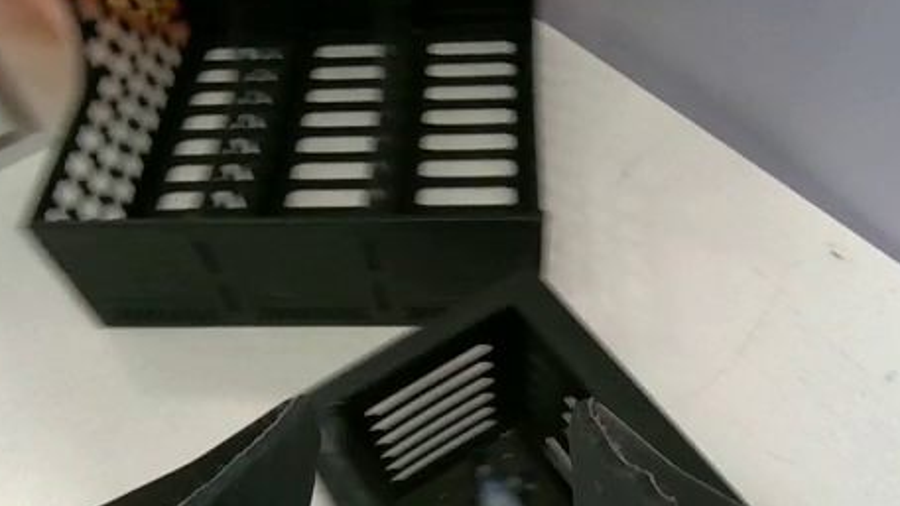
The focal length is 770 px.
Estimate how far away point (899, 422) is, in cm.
39.1
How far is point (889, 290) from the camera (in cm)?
43.5
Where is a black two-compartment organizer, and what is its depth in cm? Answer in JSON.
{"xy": [302, 140], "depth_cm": 51.3}
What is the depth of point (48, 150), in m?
0.521
